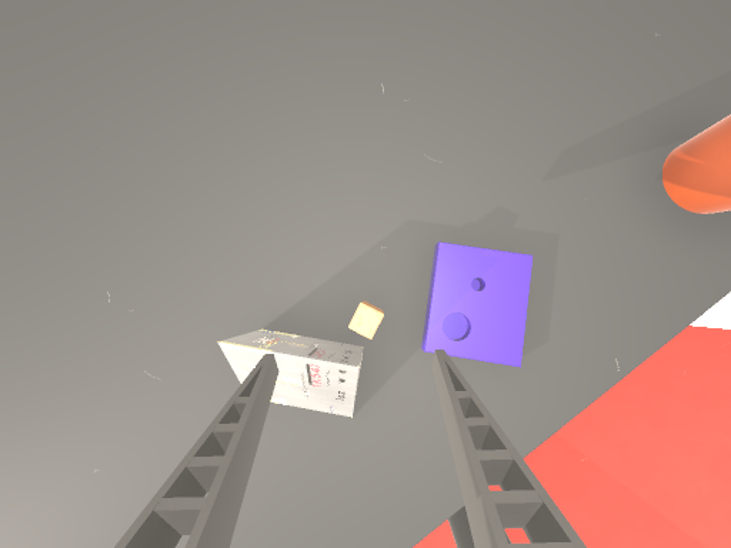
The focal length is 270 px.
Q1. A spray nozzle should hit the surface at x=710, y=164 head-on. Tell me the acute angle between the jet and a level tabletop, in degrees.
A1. 7 degrees

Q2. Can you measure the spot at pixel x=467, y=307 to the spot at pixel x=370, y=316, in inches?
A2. 3 inches

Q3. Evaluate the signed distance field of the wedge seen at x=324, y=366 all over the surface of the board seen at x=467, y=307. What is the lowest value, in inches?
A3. 2 inches

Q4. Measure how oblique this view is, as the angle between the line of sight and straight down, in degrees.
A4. 5 degrees

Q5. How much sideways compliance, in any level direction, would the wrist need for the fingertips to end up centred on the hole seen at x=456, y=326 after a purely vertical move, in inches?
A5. 3 inches

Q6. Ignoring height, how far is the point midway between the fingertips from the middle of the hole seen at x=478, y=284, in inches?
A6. 4 inches

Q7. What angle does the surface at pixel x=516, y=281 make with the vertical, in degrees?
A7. 90 degrees

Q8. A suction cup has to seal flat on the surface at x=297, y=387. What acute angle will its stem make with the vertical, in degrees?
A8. 49 degrees

